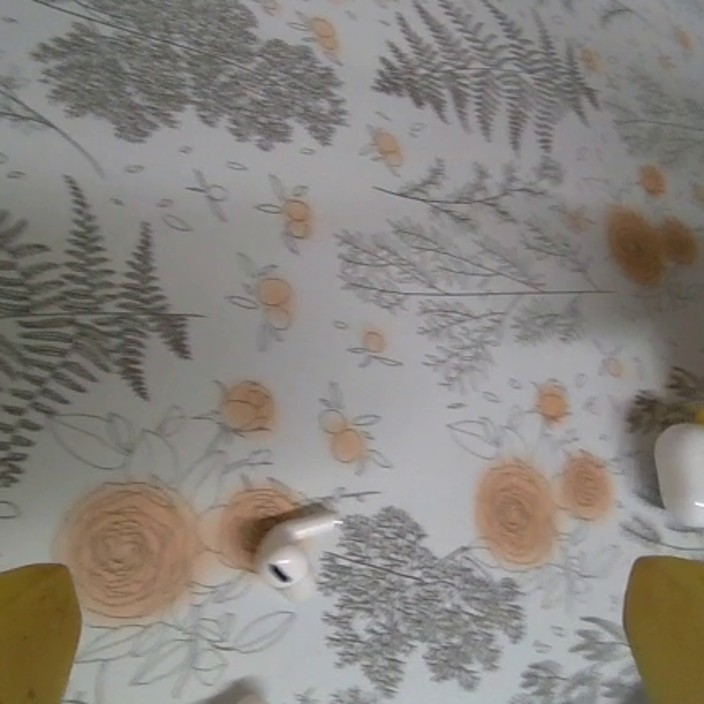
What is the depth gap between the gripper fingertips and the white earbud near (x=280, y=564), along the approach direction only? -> about 7.2 centimetres
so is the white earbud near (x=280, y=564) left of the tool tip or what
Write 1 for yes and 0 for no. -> 1
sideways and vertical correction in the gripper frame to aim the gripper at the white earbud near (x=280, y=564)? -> left by 1.9 centimetres, down by 6.4 centimetres
